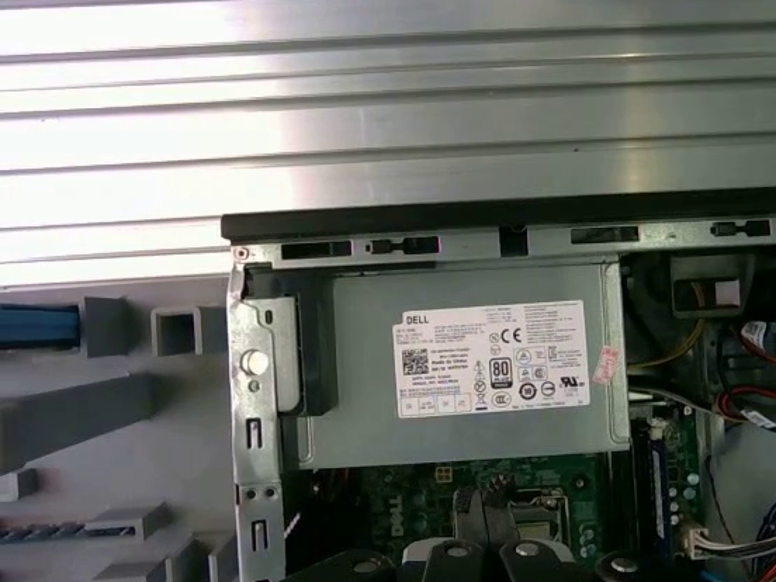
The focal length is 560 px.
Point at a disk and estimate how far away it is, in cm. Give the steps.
Position in the image: (34, 329)
Edge pixels: (40, 307), (40, 347)
Size in the image = 347 - 307 = 40 px
True size ≈ 2.2 cm
Distance = focal length × true size / size in the image = 560 × 2.2 / 40 = 30.8 cm
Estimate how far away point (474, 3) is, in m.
0.39
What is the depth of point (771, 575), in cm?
31.4
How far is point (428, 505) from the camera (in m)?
0.36
